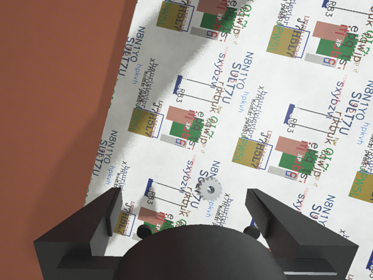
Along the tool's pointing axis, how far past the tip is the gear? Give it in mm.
Approximately 149 millimeters.
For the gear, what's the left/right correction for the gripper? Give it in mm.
Right 57 millimeters.
